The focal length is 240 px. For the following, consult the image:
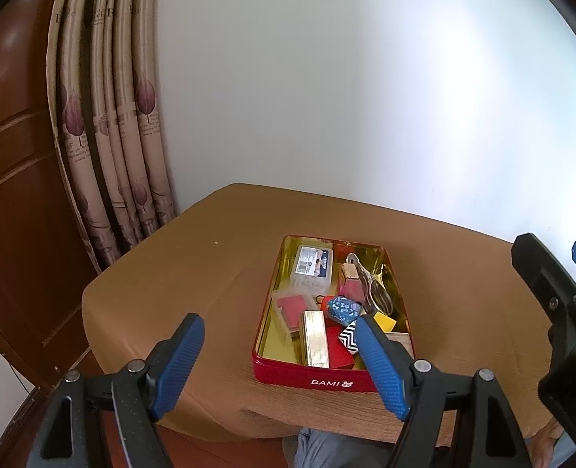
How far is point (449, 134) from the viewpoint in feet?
1.779

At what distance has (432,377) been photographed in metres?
0.065

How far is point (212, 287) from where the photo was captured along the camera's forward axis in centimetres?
43.4

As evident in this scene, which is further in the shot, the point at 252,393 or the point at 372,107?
the point at 372,107

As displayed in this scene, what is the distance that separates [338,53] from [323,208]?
485 millimetres

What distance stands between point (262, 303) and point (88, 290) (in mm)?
399

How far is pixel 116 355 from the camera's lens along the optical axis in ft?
1.248

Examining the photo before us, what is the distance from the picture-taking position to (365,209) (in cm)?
72.4

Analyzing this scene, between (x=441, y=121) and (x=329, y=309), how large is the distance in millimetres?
603

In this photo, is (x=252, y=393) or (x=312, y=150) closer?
(x=252, y=393)

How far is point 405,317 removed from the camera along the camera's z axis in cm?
32.0

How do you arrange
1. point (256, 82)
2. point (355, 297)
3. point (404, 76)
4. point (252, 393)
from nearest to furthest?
point (252, 393) < point (355, 297) < point (404, 76) < point (256, 82)

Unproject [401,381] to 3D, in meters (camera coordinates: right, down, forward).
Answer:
(0.041, 0.052, 0.068)

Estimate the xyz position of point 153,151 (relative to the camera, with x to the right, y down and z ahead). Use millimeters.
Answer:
(-593, -379, 924)

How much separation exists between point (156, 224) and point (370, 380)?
1.132 metres

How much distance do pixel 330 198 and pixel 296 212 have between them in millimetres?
161

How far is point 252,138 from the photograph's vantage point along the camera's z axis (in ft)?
2.700

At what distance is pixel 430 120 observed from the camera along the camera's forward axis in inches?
21.68

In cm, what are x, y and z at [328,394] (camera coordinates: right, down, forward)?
(5.4, 20.7, 26.3)

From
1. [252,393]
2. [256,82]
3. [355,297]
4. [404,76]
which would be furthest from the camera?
[256,82]

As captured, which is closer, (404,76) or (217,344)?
(217,344)

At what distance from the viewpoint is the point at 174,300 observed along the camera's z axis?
1.313ft

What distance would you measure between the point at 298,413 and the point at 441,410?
0.259 meters
